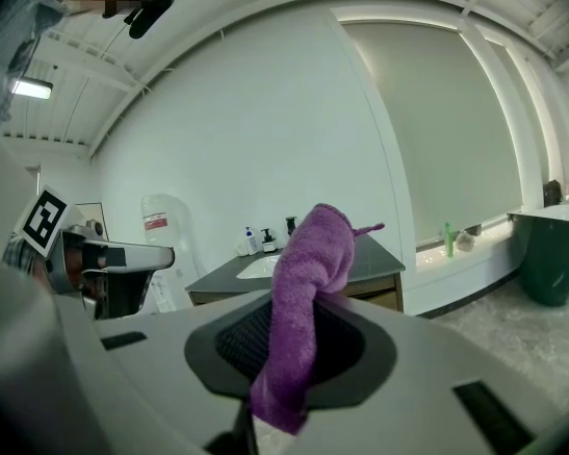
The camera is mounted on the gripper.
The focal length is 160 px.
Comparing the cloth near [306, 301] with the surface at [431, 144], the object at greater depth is the surface at [431, 144].
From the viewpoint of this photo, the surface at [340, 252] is 9.5 cm away.
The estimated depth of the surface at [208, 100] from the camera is 96.6 cm.
